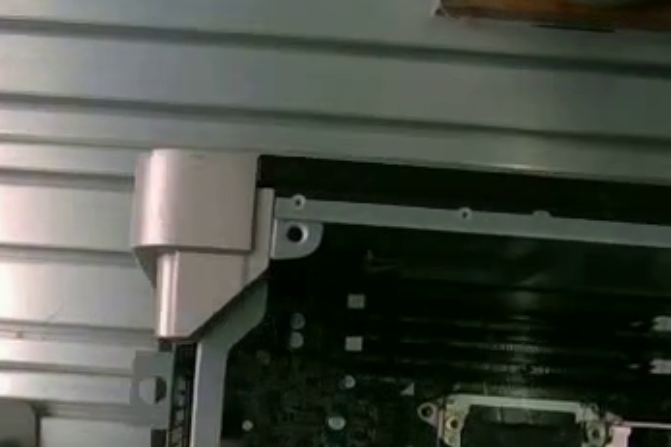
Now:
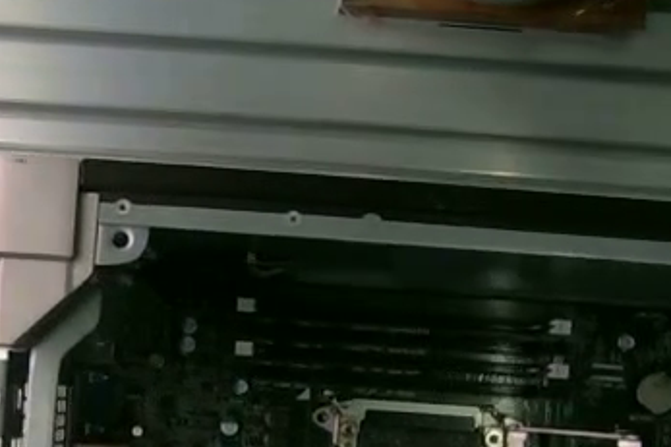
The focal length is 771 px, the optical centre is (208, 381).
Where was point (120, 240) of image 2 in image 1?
[295, 235]
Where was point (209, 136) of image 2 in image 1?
[308, 135]
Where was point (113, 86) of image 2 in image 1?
[213, 85]
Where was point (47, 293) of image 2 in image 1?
[223, 286]
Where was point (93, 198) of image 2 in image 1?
[269, 193]
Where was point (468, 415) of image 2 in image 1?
[570, 410]
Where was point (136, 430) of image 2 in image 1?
[246, 425]
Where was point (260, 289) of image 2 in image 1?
[369, 285]
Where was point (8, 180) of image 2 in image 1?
[186, 176]
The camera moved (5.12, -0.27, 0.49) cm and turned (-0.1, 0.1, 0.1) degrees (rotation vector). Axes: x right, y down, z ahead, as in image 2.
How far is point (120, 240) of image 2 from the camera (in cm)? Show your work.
In image 1: (295, 235)
Lens distortion: small
Without the rotation = (295, 235) rotated by (0.1, -0.1, -0.1) degrees = (293, 233)
Disparity in x = 293 - 120 = 173 px
Pixels from centre = 293 - 208 = 85 px
Depth = (focal length * move right - pixels from centre * move ahead) / disparity = (771 * 5.12 - 85 * 0.49) / 173 = (3947.52 - 41.65) / 173 = 3905.87 / 173 = 22.6 cm
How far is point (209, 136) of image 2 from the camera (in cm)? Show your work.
In image 1: (308, 135)
Lens distortion: small
Without the rotation = (308, 135) rotated by (0.1, -0.1, -0.1) degrees = (306, 133)
Disparity in x = 306 - 209 = 97 px
Pixels from centre = 306 - 208 = 98 px
Depth = (focal length * move right - pixels from centre * move ahead) / disparity = (771 * 5.12 - 98 * 0.49) / 97 = (3947.52 - 48.02) / 97 = 3899.5 / 97 = 40.2 cm
